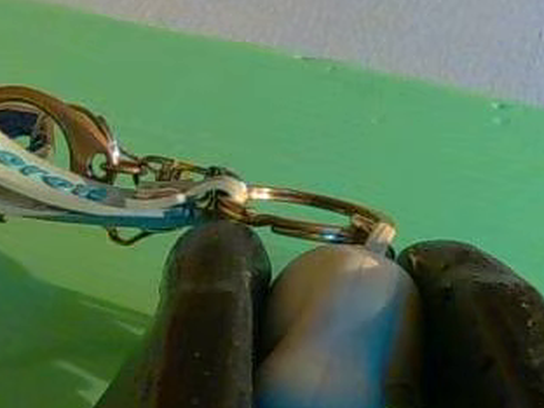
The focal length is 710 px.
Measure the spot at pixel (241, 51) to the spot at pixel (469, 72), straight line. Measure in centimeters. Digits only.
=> 7.0
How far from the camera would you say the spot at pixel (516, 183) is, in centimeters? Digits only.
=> 17.1
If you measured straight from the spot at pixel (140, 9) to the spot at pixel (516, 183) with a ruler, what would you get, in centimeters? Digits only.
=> 14.0
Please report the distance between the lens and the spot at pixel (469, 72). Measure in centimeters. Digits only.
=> 21.1
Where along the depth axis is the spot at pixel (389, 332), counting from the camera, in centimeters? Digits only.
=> 8.3
